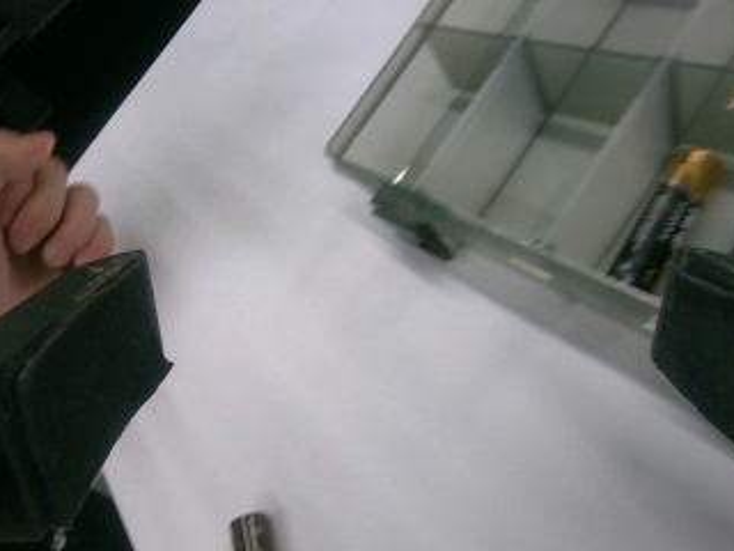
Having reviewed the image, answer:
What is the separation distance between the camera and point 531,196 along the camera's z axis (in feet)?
0.613

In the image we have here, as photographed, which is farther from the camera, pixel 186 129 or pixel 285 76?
pixel 186 129

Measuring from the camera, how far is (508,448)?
0.513ft

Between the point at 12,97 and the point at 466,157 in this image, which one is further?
the point at 12,97

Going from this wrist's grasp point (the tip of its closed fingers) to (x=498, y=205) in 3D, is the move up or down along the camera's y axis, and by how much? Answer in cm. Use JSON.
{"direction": "up", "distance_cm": 3.5}

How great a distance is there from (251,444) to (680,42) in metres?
0.205

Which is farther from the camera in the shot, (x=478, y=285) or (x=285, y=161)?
(x=285, y=161)

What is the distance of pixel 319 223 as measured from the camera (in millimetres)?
241

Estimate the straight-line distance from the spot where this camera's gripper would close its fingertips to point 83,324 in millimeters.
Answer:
66

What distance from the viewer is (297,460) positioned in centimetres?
19.6

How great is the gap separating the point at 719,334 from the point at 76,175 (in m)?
0.455

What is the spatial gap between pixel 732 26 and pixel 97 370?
0.195 metres

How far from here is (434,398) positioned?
0.176 m

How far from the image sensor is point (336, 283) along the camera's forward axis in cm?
22.1

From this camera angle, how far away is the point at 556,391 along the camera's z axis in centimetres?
15.5

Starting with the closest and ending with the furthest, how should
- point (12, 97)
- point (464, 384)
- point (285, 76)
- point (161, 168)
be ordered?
point (464, 384)
point (12, 97)
point (285, 76)
point (161, 168)

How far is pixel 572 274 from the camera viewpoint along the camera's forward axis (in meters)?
0.127

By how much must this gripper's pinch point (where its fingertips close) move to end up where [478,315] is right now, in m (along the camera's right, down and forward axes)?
(0.031, 0.006, 0.067)

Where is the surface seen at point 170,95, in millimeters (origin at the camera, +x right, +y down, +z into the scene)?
(-150, -138, 379)

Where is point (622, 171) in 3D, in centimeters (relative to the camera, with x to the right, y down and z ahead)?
(7.5, -3.1, 14.5)

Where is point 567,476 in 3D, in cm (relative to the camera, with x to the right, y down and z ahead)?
(5.9, 5.9, 14.4)

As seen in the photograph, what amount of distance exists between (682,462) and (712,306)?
3.13 inches

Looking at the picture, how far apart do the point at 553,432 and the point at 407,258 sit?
8.8 centimetres

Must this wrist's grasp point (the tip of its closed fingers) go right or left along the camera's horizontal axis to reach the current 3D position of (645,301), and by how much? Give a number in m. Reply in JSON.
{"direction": "right", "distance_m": 0.055}

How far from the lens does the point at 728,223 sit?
149mm

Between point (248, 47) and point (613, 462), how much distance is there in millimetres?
334

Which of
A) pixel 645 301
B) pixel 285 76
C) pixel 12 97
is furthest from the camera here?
pixel 285 76
